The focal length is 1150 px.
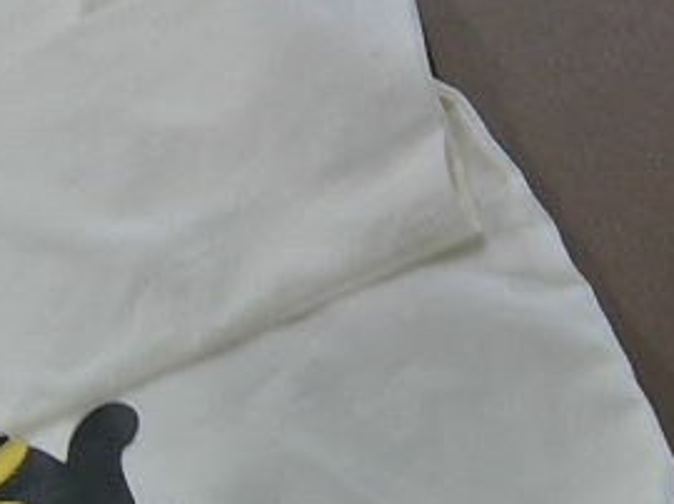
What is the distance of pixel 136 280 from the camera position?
40.5 cm

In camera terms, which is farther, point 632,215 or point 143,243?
point 143,243

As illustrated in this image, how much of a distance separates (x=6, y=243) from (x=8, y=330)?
0.033 meters

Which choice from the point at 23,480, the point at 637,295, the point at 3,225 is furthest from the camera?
the point at 3,225

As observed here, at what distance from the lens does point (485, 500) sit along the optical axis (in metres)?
0.330

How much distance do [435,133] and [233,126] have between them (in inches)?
2.92

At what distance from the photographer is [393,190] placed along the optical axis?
377mm

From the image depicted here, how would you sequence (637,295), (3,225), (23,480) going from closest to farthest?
(637,295) → (23,480) → (3,225)

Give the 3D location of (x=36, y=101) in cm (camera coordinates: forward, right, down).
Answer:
(44.3, -11.2, -5.6)

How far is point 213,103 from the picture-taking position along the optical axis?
1.351ft

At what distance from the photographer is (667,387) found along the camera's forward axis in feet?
1.077

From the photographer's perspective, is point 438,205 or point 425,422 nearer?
point 425,422

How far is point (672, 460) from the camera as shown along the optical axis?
0.307 metres

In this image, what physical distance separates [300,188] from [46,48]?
0.126 metres

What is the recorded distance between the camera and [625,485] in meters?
0.307

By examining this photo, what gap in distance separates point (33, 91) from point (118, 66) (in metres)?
0.037

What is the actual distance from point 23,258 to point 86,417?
0.067 metres

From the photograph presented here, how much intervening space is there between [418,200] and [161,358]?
103 millimetres

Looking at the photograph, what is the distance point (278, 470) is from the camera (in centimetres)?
36.1

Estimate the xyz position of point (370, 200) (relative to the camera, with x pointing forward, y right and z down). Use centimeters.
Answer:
(37.9, 1.1, -1.6)

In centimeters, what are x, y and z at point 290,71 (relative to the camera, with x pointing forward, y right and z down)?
(40.3, -1.6, -6.1)

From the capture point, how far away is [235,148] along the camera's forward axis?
1.324 feet
